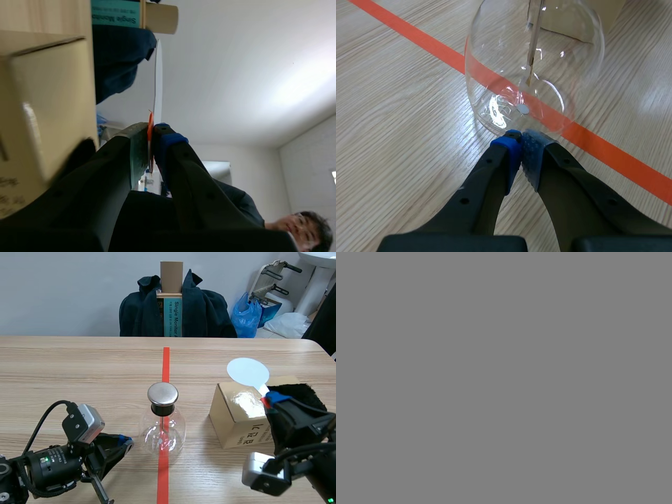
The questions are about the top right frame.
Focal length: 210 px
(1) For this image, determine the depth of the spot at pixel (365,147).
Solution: 16.5 cm.
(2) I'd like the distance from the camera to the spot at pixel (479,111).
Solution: 18.3 cm.
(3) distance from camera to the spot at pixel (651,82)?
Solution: 20.8 cm.
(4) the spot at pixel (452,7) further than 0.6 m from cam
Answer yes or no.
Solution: No.
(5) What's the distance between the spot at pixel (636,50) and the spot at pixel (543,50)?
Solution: 10.7 cm.
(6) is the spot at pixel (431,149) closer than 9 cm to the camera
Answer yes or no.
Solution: No.
